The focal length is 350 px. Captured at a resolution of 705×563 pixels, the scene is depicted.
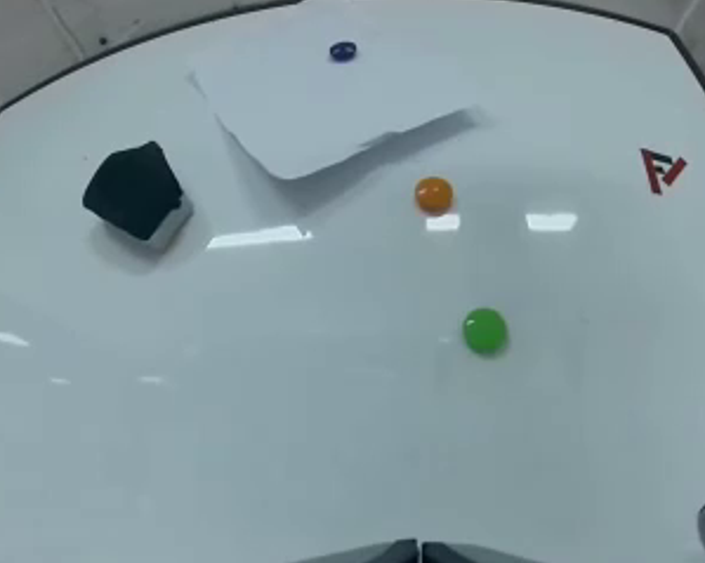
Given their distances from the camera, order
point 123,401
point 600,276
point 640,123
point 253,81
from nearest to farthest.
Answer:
point 600,276
point 123,401
point 640,123
point 253,81

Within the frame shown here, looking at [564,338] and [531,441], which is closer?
[531,441]

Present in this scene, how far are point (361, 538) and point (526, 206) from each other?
0.285 metres

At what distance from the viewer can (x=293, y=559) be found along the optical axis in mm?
194

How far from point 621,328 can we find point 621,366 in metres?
0.030

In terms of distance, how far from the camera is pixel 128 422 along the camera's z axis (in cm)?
25.7

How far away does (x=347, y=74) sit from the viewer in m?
0.377

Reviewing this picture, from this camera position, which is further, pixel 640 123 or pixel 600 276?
pixel 640 123

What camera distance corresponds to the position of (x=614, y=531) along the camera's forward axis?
0.525ft

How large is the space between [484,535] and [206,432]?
0.210 m

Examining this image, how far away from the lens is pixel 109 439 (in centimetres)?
25.4

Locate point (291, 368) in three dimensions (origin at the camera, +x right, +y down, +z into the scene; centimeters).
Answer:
(-4.5, 6.1, 25.1)

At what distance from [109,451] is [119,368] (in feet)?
0.224

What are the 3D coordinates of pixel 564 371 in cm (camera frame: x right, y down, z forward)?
(14.8, 5.9, 21.6)

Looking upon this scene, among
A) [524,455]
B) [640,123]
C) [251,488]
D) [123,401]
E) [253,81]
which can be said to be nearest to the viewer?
[524,455]

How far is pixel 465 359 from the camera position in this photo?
232 mm

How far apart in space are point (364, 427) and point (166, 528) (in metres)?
0.173

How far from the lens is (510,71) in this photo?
35.5 cm

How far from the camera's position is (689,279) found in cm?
22.7

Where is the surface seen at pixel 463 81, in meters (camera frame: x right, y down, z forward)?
(0.107, -0.215, 0.354)

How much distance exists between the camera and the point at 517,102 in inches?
13.10

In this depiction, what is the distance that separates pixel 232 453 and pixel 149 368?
0.335 feet

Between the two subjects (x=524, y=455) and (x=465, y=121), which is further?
(x=465, y=121)
